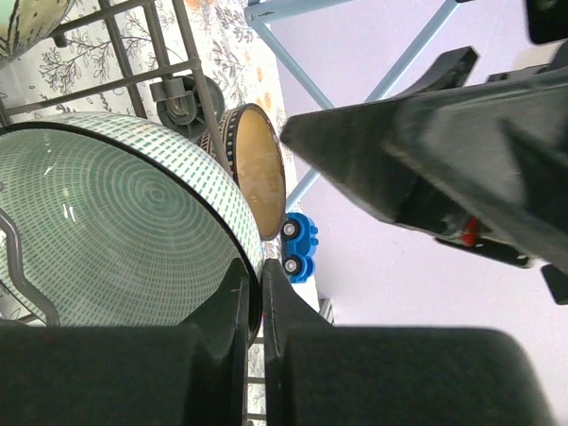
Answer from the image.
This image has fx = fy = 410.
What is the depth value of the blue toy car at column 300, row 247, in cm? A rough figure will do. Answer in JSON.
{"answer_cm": 54}
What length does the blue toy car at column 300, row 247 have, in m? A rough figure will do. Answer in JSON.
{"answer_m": 0.09}
